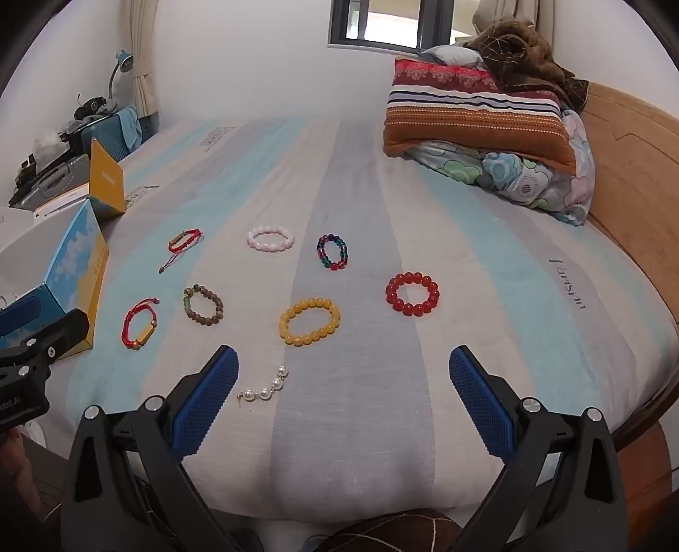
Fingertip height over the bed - 0.123m
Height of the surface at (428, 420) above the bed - 0.000m
